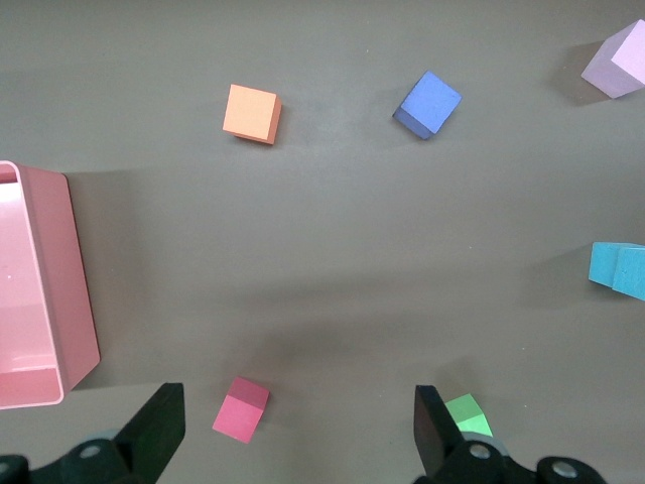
<question>please estimate depth for the red cube
Roughly is fine.</question>
<answer>Close to 57cm.</answer>
<question>width of the red cube? Roughly is fine.</question>
<answer>Best guess: 6cm.</answer>
